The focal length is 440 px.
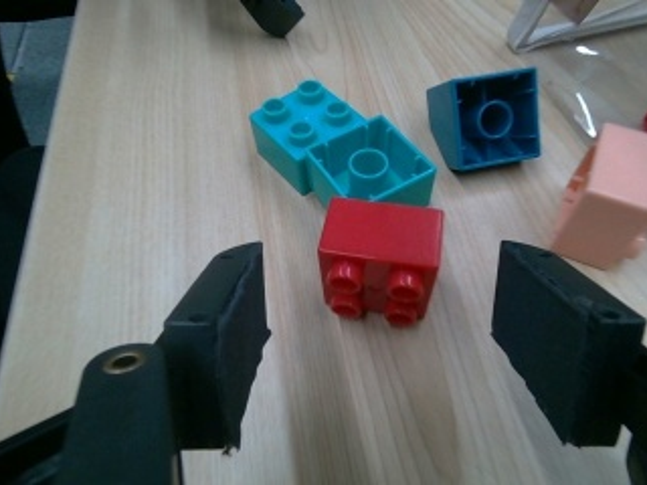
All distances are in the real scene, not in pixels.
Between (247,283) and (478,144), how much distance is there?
0.115 metres

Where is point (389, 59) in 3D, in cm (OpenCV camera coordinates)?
(3.2, -8.8, 20.9)

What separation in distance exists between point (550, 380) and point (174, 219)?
13.3cm

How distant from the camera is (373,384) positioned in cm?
12.5

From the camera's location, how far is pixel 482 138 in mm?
159

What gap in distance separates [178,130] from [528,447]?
17.2 centimetres

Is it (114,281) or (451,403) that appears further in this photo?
(114,281)

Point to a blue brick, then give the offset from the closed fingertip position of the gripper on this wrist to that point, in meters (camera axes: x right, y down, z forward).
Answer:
[488,120], offset (0.047, -0.052, 0.049)

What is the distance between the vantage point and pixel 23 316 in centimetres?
14.5

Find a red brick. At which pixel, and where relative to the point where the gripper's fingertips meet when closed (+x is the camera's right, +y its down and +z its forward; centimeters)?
(381, 259), offset (0.1, -0.2, -0.1)

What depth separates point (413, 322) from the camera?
0.421 feet

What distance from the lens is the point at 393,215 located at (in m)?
0.118

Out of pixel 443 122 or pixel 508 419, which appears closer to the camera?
pixel 508 419

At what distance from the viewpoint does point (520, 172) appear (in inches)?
6.46

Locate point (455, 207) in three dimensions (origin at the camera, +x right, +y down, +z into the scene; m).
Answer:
(0.048, -0.013, 0.157)

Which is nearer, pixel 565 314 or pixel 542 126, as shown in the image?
pixel 565 314

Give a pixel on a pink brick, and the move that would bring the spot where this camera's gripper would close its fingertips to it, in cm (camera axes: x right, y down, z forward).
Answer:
[617,199], offset (6.7, -1.9, 0.5)

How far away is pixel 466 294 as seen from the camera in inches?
5.44

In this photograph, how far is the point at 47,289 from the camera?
15.0 cm

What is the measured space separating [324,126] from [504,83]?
6.6cm
